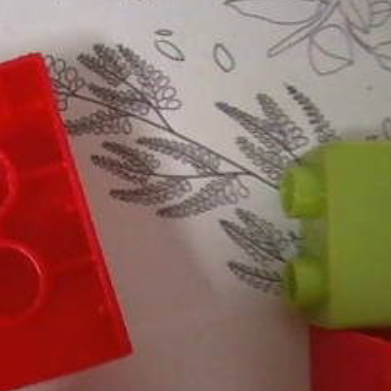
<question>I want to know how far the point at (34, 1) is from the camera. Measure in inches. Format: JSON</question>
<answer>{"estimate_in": 4.9}</answer>
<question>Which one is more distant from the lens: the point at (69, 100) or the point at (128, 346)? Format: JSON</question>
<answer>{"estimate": "point at (69, 100)"}</answer>
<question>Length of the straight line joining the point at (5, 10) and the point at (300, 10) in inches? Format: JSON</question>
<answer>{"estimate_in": 2.2}</answer>
